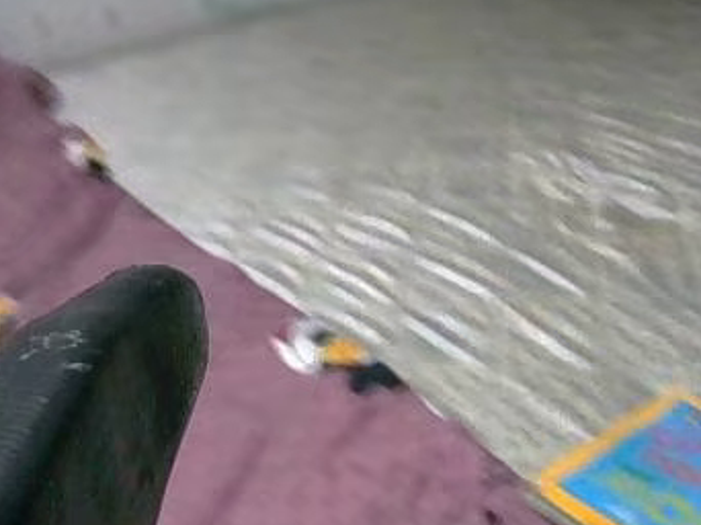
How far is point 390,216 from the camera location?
88.5 centimetres

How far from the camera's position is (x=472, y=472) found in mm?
541

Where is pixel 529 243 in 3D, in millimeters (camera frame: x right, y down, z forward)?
(177, -19, 815)

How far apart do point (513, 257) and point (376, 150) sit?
294mm

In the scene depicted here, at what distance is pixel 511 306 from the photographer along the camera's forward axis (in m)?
0.727

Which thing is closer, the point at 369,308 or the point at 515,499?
the point at 515,499

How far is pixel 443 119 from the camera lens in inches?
43.05

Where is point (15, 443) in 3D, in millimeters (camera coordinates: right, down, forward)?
(-25, 13, 64)

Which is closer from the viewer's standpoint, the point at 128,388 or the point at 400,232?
the point at 128,388

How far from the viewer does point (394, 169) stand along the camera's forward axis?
97.7 centimetres

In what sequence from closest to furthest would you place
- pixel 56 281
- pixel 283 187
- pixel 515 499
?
pixel 515 499, pixel 56 281, pixel 283 187

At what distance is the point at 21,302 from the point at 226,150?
0.371m

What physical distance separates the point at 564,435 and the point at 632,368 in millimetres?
95

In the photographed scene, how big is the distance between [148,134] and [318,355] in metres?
0.575

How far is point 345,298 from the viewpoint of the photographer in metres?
0.761

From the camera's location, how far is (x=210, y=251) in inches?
33.69

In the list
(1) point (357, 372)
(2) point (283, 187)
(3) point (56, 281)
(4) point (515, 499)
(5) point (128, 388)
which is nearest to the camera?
(5) point (128, 388)

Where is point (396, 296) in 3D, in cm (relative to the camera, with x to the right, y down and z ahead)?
(4.3, 3.0, 75.6)

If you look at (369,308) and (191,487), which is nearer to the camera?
(191,487)

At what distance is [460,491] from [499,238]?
0.348m

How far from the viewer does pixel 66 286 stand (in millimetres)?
779

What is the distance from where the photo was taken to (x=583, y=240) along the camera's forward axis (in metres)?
0.806

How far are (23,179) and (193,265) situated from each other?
0.914 feet
